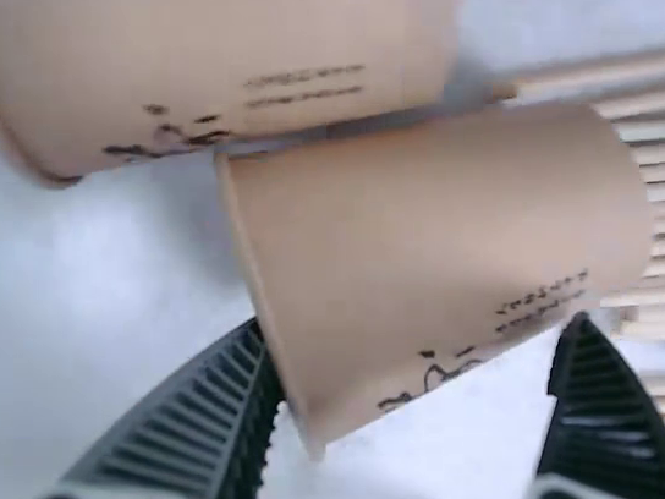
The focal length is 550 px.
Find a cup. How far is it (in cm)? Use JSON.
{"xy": [437, 257], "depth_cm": 11.4}
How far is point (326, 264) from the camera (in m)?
0.110
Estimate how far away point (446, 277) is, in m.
0.115
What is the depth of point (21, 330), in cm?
18.5
